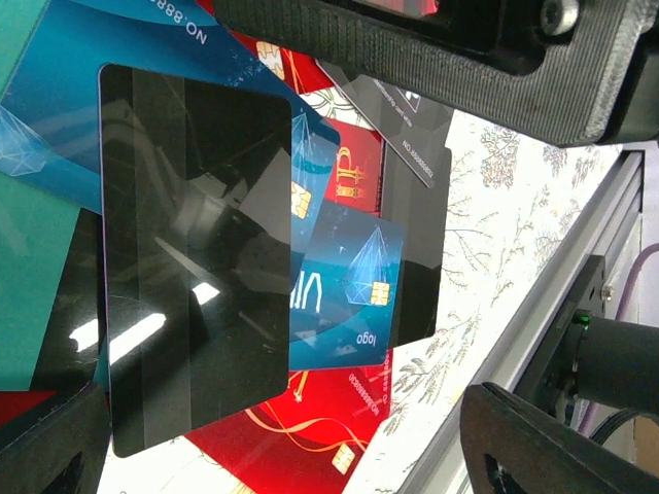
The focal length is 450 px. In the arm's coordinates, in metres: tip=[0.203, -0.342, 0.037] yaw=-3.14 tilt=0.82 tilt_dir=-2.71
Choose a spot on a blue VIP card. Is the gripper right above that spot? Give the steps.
Blue VIP card: at (343, 297)
Spot straight below the gripper: (209, 369)
Error right in the picture: about 0.054 m
Error up in the picture: about 0.009 m
Picture right, in the arm's axes = (cos(yaw), sin(yaw)) = (cos(-3.14), sin(-3.14)) = (-1.000, -0.002)
Picture up, in the arm's axes = (-sin(yaw), cos(yaw)) = (0.002, -1.000)
Move = error right * picture right + error up * picture up = 0.054 * (-1.000, -0.002) + 0.009 * (0.002, -1.000) = (-0.054, -0.009) m
Goal = tip + move = (0.203, -0.342) + (-0.054, -0.009) = (0.149, -0.351) m
Length of the move = sqrt((-0.054)^2 + (-0.009)^2) = 0.055 m
Lined up (within 0.02 m)? 0.055 >= 0.02, so no
